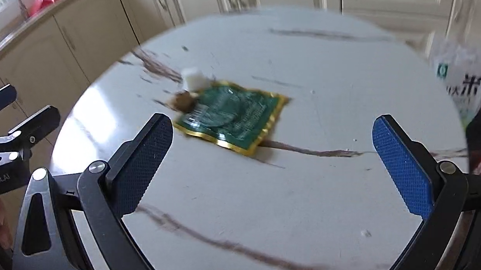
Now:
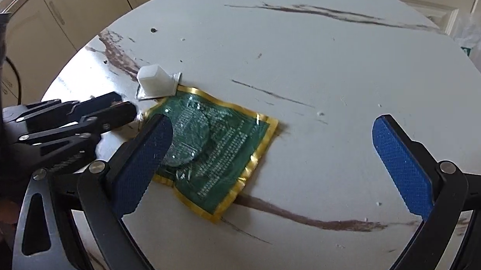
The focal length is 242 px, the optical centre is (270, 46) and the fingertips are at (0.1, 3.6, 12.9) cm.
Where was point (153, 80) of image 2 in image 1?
[196, 77]
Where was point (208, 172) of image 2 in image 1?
[242, 127]
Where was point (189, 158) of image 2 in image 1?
[228, 120]
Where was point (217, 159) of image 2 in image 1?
[247, 119]
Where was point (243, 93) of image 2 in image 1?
[261, 84]
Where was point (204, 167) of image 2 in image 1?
[239, 124]
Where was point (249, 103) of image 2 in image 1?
[265, 88]
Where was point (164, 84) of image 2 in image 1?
[203, 80]
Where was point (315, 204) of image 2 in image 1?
[313, 141]
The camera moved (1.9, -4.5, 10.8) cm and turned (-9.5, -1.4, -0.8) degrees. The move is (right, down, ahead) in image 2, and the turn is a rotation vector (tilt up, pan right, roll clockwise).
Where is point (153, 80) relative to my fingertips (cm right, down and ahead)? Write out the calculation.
Match in image 1: (196, 77)
Lens distortion: too large to triangulate
Estimated depth ≈ 21.1 cm
Right of the camera ≈ -11.2 cm
Down from the camera ≈ 3.3 cm
Offset = (right, down, depth) − fingertips = (-11.2, 3.3, 21.1) − (0.1, 3.6, 12.9) = (-11.3, -0.3, 8.2) cm
Between the fingers? no
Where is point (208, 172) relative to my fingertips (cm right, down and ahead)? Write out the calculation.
Match in image 1: (242, 127)
Lens distortion: too large to triangulate
Estimated depth ≈ 15.2 cm
Right of the camera ≈ -4.4 cm
Down from the camera ≈ 9.1 cm
Offset = (right, down, depth) − fingertips = (-4.4, 9.1, 15.2) − (0.1, 3.6, 12.9) = (-4.5, 5.5, 2.3) cm
Between the fingers? no
